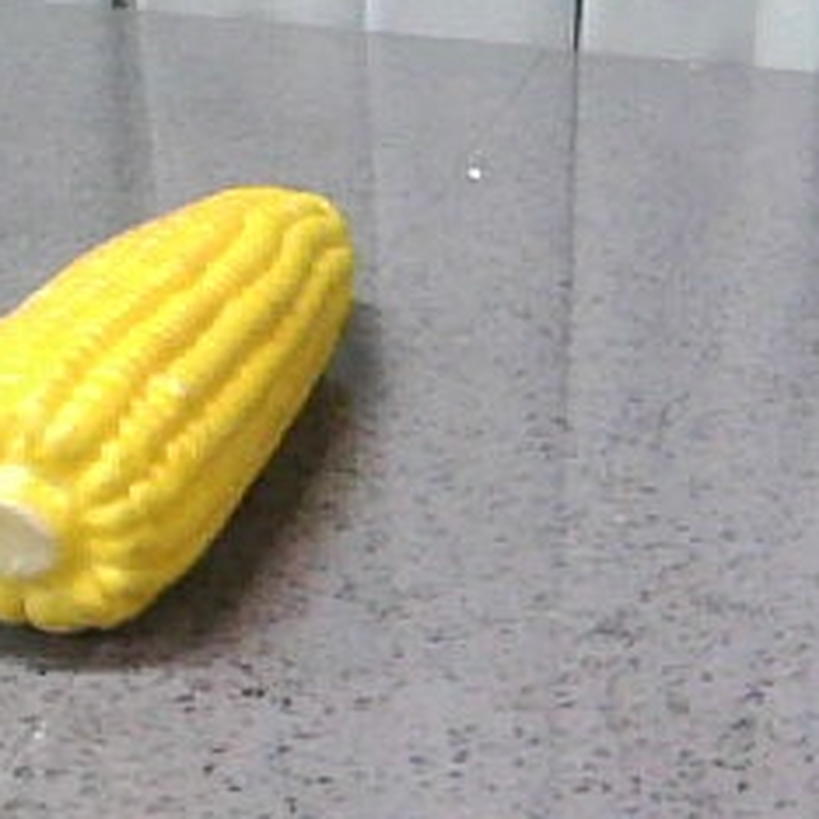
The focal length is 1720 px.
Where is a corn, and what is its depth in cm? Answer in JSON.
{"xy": [85, 446], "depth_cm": 26.9}
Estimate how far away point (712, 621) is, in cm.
31.3
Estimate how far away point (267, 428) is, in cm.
32.1
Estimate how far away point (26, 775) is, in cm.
26.0
